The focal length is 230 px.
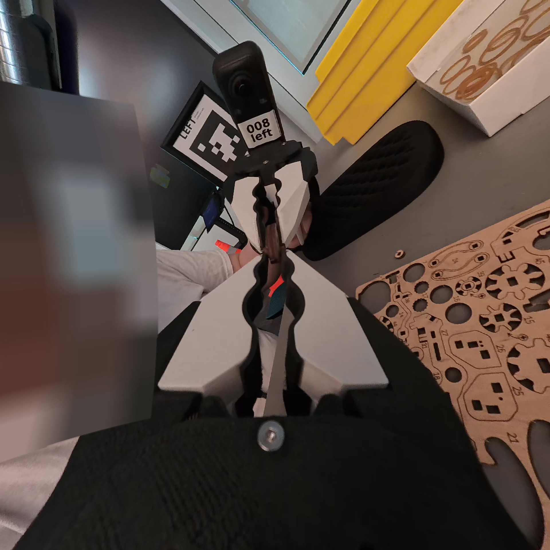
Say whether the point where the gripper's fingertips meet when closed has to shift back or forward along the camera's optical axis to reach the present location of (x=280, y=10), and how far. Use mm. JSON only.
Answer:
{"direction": "forward", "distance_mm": 1841}

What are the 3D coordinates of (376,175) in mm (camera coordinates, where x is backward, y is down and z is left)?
(-251, -108, -110)

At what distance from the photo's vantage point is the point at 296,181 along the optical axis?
0.610 feet

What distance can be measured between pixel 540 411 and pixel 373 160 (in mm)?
261

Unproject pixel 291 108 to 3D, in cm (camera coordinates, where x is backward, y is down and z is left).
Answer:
(-234.8, -169.5, -16.5)

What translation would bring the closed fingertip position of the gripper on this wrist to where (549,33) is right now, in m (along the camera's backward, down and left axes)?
(-0.022, -0.170, -0.210)

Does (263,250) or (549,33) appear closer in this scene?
(263,250)

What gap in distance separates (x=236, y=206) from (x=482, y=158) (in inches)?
7.51

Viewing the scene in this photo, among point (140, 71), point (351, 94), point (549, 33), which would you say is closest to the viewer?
point (549, 33)

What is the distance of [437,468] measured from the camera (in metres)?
0.045

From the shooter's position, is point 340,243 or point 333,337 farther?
point 340,243

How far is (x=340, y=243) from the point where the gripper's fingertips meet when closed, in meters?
0.142

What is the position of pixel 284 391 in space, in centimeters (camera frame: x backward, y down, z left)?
(-23.0, 11.6, -1.0)

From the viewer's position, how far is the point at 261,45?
2123 mm

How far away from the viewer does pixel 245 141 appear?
0.826 feet

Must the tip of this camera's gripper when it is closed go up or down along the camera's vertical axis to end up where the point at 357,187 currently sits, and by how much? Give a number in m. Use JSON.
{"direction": "up", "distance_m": 0.091}

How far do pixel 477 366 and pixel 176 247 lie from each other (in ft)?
7.885

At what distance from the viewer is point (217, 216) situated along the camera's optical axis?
5.551 ft

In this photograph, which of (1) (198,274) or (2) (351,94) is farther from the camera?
(1) (198,274)

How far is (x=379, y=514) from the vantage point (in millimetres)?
40

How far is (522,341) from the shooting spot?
0.106 m

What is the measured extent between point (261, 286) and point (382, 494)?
96 millimetres

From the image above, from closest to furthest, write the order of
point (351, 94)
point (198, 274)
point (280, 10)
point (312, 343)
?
point (312, 343) < point (351, 94) < point (198, 274) < point (280, 10)

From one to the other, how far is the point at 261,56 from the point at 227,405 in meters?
0.253

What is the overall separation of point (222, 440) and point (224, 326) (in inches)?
1.50

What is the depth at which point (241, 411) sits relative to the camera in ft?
0.966

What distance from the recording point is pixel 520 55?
0.187m
